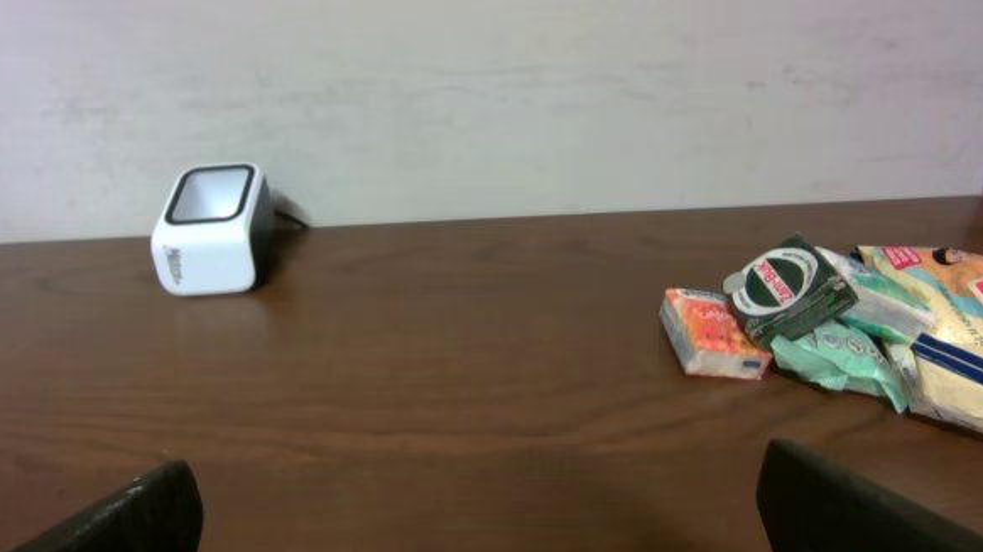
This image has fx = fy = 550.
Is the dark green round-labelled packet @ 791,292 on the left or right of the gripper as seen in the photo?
right
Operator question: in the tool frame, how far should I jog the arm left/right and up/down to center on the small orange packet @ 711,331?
right: 16.1 centimeters, down: 9.8 centimeters
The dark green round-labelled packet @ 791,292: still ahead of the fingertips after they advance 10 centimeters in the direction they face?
yes
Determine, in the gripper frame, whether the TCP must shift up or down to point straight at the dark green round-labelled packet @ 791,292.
down
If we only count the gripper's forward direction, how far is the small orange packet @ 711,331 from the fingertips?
approximately 25.2 centimeters
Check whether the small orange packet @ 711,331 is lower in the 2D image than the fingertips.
no
